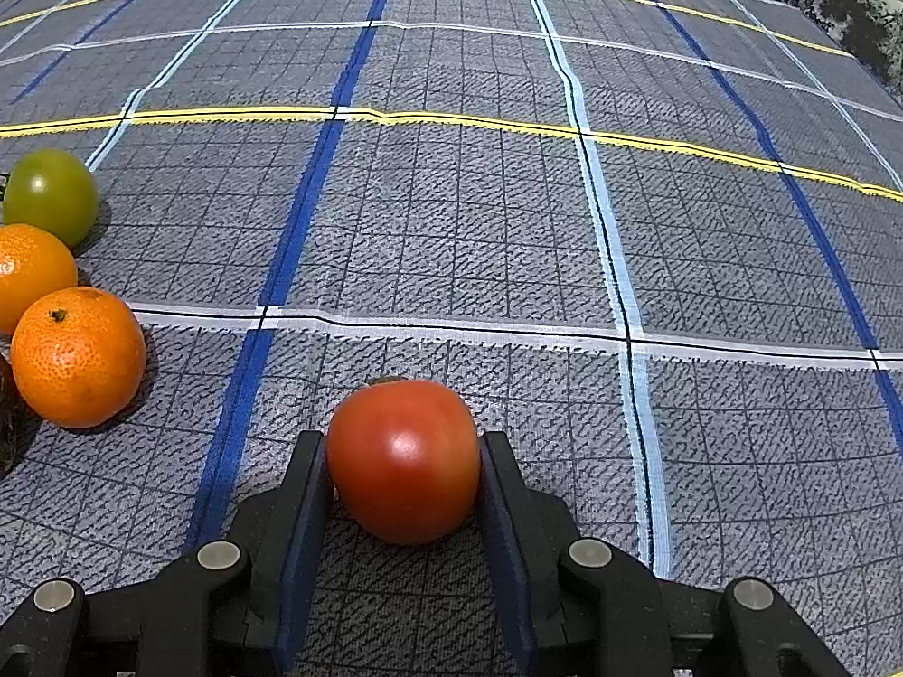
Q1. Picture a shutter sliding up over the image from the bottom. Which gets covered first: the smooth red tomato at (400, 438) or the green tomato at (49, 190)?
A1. the smooth red tomato

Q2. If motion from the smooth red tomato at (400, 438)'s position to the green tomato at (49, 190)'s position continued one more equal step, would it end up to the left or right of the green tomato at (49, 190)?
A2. left

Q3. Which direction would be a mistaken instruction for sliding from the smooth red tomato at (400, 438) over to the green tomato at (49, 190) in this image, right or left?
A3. right

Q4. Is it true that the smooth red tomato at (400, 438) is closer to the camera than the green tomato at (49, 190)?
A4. yes

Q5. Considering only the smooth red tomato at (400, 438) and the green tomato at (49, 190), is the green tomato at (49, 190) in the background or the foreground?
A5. the background

